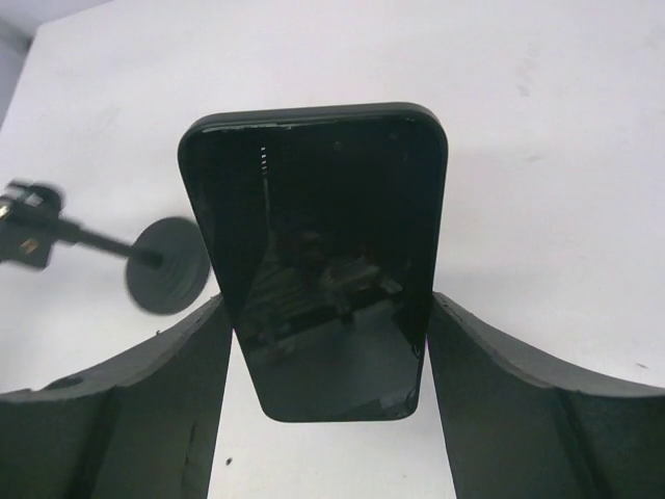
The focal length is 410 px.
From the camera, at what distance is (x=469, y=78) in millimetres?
384

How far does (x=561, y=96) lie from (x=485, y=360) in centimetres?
34.4

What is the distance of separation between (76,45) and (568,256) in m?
0.796

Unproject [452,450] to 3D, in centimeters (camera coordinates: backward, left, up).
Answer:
(-11.7, -3.4, -5.7)

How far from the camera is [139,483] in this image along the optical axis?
77 mm

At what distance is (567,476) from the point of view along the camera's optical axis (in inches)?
2.50

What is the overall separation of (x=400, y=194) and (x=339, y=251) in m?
0.026

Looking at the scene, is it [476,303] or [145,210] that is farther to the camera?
[145,210]

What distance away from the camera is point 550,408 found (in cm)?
6.3

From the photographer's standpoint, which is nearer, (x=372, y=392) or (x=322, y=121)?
(x=322, y=121)

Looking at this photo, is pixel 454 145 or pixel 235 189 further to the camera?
pixel 454 145

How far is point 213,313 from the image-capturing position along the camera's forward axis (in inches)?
4.87

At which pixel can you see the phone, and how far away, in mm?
[317, 260], 129 mm

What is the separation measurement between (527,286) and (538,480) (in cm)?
26.7

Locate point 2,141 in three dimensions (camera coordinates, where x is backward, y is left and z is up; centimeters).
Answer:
(-67.2, 55.4, 18.9)

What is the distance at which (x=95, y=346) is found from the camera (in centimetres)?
45.8

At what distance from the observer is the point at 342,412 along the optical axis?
177mm

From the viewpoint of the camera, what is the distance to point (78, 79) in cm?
63.9
